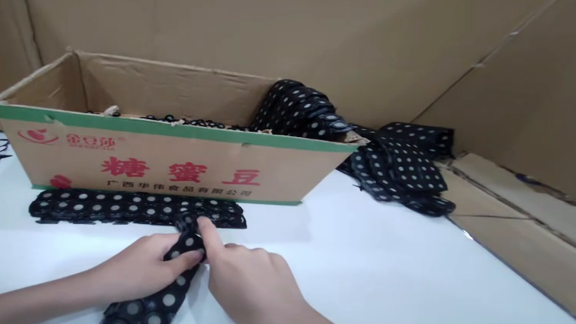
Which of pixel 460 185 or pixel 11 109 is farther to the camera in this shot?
pixel 460 185

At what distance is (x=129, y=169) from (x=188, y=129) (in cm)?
10.8

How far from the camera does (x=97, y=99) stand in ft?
1.319

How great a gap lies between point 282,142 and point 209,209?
154 millimetres

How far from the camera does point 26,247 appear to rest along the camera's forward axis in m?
0.176

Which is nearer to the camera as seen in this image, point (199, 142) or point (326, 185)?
point (199, 142)

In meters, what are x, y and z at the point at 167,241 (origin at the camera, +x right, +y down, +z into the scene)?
(-0.111, 0.105, 0.217)

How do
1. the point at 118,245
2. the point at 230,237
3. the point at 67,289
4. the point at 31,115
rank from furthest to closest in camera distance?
the point at 230,237 > the point at 118,245 > the point at 31,115 > the point at 67,289

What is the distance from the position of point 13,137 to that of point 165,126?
16.8 cm

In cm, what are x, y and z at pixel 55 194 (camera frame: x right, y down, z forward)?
(-28.5, 5.8, 23.0)

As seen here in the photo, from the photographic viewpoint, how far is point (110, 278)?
15.5 centimetres

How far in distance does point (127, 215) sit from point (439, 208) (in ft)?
1.642

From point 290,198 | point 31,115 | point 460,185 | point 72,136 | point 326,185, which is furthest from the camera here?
point 460,185

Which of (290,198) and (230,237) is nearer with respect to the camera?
(230,237)

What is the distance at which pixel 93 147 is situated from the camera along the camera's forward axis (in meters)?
0.212

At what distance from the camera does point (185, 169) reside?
0.279 metres

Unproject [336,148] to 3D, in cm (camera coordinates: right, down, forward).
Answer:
(5.1, -2.1, 33.0)

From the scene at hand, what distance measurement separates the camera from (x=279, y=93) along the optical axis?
47.7 cm

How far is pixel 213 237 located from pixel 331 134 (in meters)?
0.233

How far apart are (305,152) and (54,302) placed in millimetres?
299

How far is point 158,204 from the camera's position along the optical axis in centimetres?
28.9

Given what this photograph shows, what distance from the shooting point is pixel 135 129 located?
0.697ft

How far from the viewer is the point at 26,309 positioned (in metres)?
0.117
